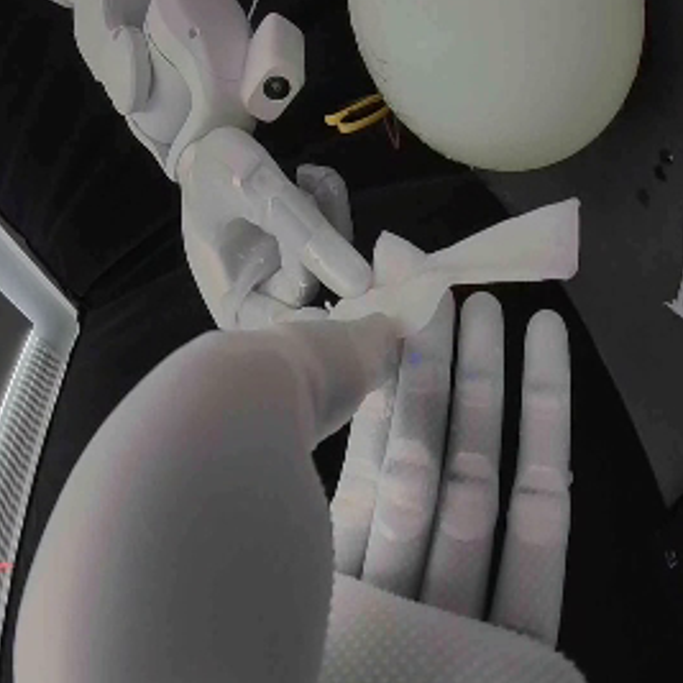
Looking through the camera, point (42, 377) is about 1.038 m away.
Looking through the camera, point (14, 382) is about 0.913 m away.
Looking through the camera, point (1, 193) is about 0.958 m away.
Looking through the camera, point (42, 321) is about 1.099 m away.
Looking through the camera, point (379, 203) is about 0.950 m away.
